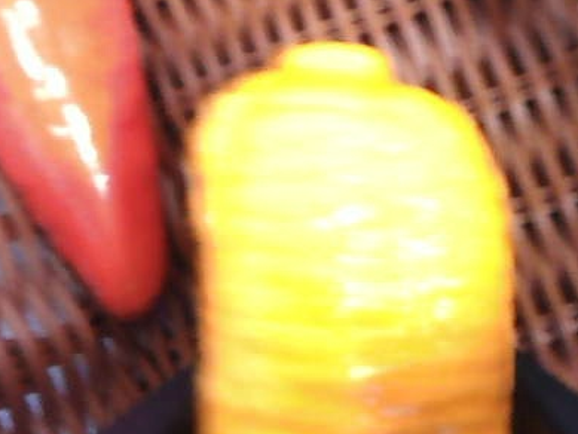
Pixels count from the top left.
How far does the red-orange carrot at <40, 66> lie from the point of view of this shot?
It's about 11.3cm away.
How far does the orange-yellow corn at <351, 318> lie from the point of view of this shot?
It's about 7.8cm away.
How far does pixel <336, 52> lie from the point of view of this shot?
It's about 9.2cm away.
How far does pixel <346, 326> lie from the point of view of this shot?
It's about 7.8cm away.
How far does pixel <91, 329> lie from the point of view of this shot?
It's about 13.4cm away.
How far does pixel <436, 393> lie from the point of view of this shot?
It's about 8.1cm away.
